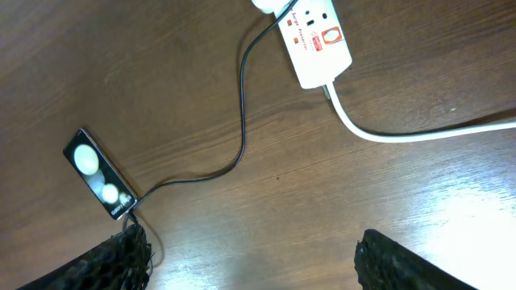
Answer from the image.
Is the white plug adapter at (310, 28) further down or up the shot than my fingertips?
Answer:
up
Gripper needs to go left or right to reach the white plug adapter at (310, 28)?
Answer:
right
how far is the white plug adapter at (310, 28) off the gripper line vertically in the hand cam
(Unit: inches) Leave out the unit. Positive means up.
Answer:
+3
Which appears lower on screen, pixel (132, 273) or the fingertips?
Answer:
pixel (132, 273)
